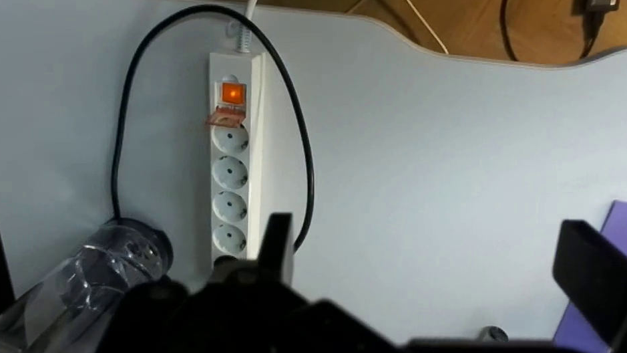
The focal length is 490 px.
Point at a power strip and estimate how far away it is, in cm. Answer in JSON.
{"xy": [236, 69], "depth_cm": 48.0}
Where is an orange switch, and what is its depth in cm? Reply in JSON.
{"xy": [233, 96], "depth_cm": 49.7}
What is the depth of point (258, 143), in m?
0.53
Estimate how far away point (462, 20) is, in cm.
116.0
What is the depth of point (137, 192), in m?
0.60
